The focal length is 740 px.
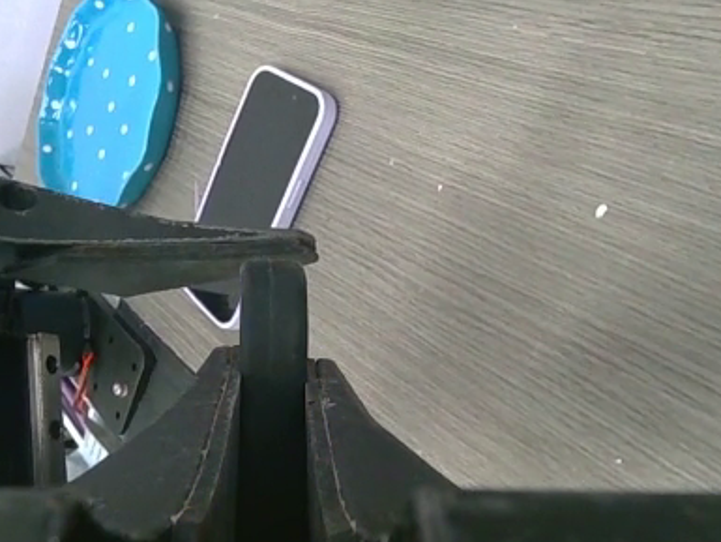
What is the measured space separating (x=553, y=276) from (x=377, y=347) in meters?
0.10

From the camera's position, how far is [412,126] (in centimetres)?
36.8

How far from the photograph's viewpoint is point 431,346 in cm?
34.6

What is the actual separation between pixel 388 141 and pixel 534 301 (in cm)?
11.7

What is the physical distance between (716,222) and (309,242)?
15.3cm

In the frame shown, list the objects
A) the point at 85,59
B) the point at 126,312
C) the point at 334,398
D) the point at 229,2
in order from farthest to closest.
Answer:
1. the point at 85,59
2. the point at 126,312
3. the point at 229,2
4. the point at 334,398

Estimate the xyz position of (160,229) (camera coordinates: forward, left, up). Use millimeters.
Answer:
(187, 52, 11)

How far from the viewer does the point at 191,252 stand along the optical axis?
0.629ft

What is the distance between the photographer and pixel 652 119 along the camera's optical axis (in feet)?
0.95

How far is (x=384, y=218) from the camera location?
37.4 cm

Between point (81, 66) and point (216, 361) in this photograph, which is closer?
point (216, 361)

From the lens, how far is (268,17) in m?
0.46

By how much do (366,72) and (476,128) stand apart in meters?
0.08

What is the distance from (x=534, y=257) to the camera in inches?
12.44

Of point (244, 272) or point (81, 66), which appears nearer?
point (244, 272)

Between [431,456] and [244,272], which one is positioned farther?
[431,456]

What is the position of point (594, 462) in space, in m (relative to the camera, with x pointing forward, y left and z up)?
(0.289, -0.089, -0.073)

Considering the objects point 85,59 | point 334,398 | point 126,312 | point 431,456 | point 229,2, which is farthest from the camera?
point 85,59

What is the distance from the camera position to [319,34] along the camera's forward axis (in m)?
0.42

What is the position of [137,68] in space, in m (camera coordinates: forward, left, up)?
(0.541, 0.168, 0.153)

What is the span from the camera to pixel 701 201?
275 millimetres

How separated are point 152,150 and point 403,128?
0.21 m
